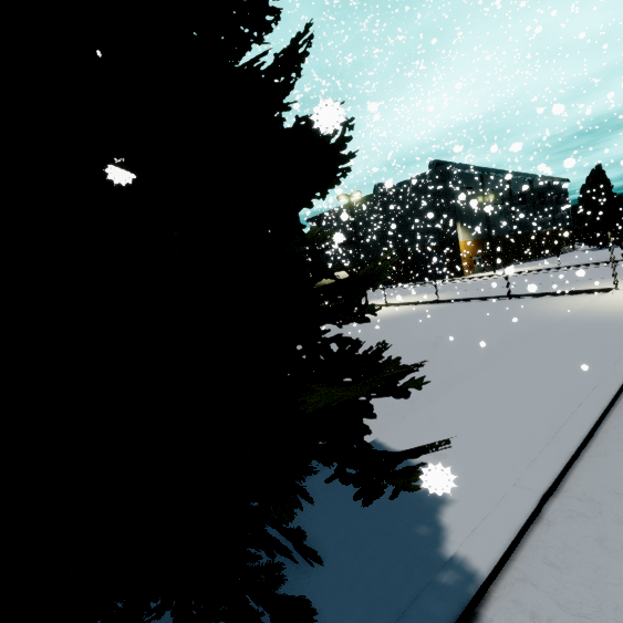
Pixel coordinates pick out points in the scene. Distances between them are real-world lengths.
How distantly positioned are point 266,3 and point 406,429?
762cm

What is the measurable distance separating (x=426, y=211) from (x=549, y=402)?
49.7 meters

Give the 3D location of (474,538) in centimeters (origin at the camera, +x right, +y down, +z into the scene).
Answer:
(181, 250, 405)

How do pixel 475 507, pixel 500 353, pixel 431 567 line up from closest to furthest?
pixel 431 567 < pixel 475 507 < pixel 500 353

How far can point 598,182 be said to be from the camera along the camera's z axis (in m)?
65.2

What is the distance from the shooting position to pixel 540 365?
9216 millimetres

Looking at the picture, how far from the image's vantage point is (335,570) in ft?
13.1

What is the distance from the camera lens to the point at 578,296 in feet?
63.4

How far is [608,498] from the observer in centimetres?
454

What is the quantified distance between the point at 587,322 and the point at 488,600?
12.6 m

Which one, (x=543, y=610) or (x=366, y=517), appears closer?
(x=543, y=610)

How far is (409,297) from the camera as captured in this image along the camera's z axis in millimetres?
33676

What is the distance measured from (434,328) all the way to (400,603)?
14995 mm

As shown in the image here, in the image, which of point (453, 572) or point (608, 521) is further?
point (608, 521)

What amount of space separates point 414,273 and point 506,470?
53.1 metres

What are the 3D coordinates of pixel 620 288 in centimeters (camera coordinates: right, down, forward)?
(1623, -127, 1856)

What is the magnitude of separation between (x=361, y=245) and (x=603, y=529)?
61136 millimetres

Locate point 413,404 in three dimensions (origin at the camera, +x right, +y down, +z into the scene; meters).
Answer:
(2.45, 2.19, 8.56)

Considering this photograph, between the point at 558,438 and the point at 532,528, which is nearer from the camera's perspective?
the point at 532,528

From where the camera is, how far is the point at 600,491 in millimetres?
4679

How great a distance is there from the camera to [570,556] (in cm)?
384

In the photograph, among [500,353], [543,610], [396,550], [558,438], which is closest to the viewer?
[543,610]

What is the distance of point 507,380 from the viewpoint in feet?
28.3
